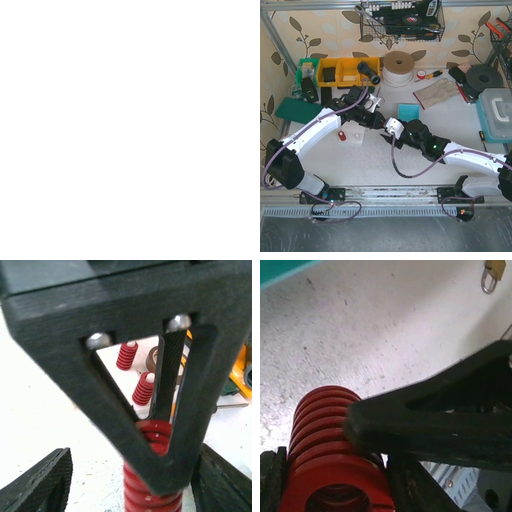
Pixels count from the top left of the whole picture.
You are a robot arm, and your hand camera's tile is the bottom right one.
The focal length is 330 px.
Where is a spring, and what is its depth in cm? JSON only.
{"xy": [332, 435], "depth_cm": 9.6}
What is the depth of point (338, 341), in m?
0.329
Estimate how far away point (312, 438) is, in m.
0.096
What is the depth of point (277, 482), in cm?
7.8
